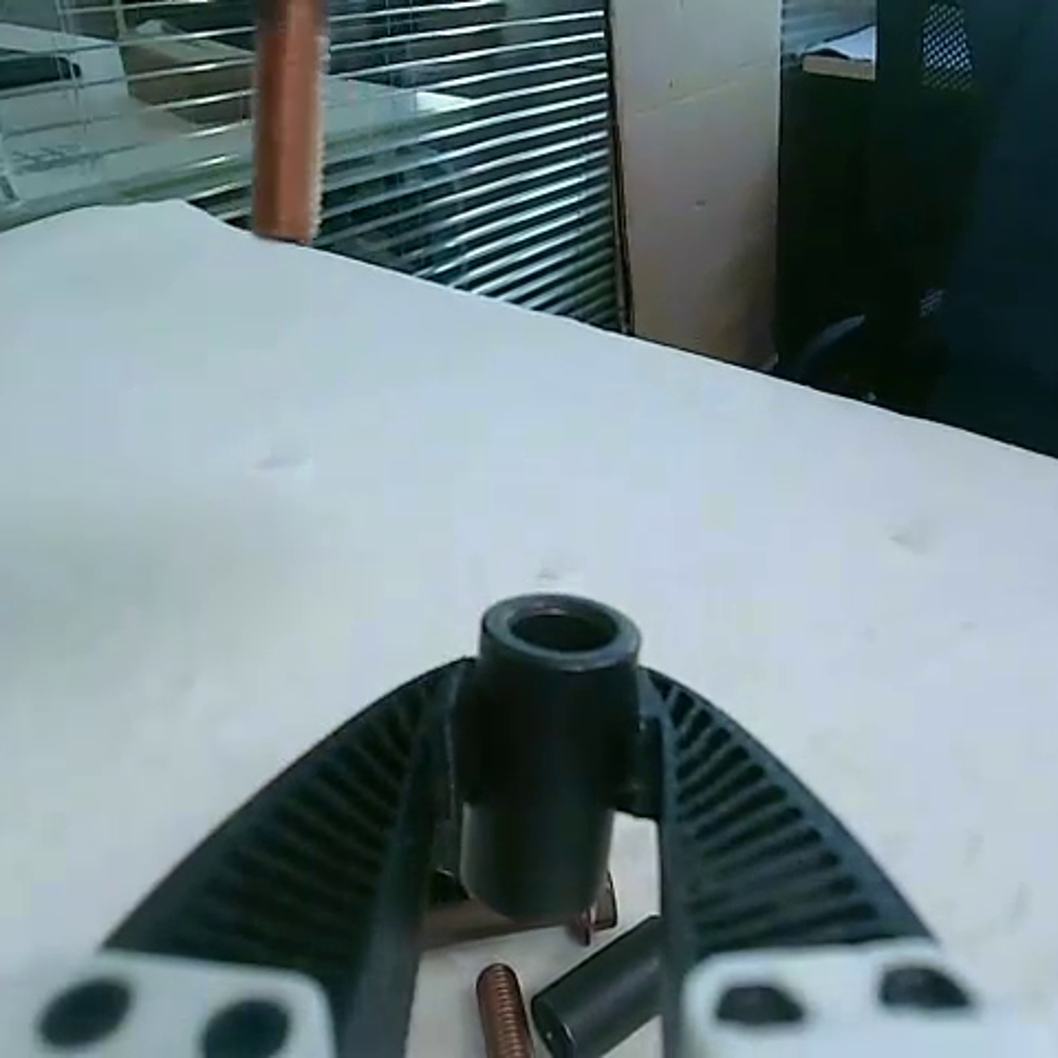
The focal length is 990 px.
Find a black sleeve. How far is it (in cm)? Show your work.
Position in the image: (556, 761)
Opposite edges: (527, 919), (565, 595)
Apparent size = √((565 − 527)² + (919 − 595)²) = 326 px
True size ≈ 4.3 cm
Distance = focal length × true size / apparent size = 990 × 4.3 / 326 = 13.1 cm
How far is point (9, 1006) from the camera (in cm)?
7.3
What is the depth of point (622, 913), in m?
0.245
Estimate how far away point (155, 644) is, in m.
0.319
